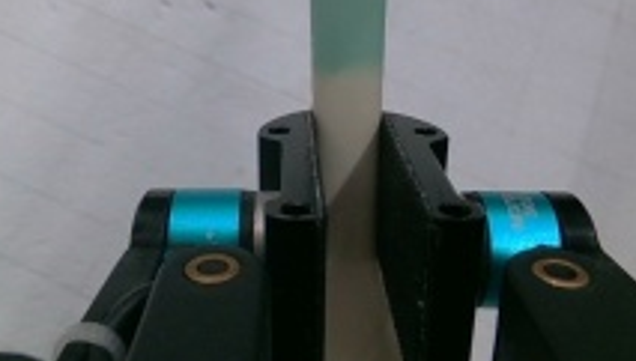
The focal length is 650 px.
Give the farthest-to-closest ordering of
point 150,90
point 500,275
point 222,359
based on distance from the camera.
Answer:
point 150,90 → point 500,275 → point 222,359

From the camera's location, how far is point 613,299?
0.068 m

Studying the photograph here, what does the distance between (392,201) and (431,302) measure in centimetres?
2.0

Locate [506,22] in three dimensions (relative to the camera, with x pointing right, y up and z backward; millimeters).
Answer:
(64, 54, -222)

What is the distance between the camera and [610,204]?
20.5 centimetres

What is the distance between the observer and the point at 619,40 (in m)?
0.226

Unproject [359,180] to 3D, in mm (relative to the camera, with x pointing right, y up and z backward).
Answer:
(7, 0, -104)

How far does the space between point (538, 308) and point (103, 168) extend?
14.5 centimetres

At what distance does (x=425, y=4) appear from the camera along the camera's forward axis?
0.720ft

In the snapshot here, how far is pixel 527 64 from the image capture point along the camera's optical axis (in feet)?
0.713

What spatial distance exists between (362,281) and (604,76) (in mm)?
155

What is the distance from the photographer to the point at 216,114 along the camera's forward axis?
0.640 ft

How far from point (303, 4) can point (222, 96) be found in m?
0.044

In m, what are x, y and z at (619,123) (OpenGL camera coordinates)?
(0.098, 0.019, -0.215)

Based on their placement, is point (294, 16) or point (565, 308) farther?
point (294, 16)

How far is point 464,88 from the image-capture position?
0.691 feet

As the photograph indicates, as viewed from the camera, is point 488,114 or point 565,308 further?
point 488,114

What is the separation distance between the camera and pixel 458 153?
203 mm

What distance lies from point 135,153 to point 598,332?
0.149 m

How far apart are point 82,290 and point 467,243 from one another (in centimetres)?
12.7

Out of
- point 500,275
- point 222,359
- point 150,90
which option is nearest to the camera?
point 222,359

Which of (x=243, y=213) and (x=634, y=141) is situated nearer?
(x=243, y=213)

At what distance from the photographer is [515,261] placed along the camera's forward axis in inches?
2.94
